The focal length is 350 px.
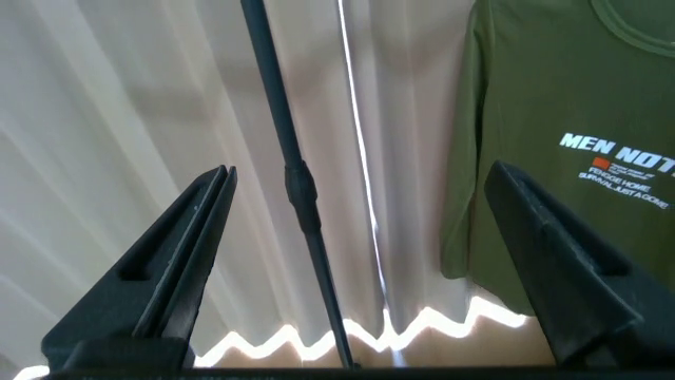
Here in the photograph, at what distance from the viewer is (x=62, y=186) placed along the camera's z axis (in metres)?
0.703

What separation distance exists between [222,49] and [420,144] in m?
0.416

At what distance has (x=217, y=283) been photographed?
36.45 inches

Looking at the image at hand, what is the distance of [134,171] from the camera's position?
713 mm

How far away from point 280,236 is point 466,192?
17.04 inches

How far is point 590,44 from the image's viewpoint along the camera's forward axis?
0.466 m

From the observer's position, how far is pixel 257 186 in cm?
71.9

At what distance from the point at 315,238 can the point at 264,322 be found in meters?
0.704

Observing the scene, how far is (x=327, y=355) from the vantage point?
1.035 m

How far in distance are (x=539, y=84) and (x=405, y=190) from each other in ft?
1.096

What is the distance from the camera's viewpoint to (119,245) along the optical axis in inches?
32.11

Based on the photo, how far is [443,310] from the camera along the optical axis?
1.067 meters

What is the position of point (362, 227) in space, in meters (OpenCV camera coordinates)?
(0.066, 0.092, 0.834)

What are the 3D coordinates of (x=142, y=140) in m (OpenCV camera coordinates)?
(-0.368, -0.093, 0.657)

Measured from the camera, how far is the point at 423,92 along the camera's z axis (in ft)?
2.121

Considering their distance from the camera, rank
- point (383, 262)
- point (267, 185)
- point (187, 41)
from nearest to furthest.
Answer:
1. point (187, 41)
2. point (267, 185)
3. point (383, 262)

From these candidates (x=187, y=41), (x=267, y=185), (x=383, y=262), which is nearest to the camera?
(x=187, y=41)

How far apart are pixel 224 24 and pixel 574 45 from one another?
0.521m

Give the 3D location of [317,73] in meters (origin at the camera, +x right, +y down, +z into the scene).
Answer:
(-0.030, -0.205, 0.609)

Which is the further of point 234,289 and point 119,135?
point 234,289

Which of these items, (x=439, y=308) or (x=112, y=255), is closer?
(x=112, y=255)

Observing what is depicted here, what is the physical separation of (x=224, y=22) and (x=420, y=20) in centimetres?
31.8

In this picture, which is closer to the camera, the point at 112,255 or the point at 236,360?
the point at 112,255
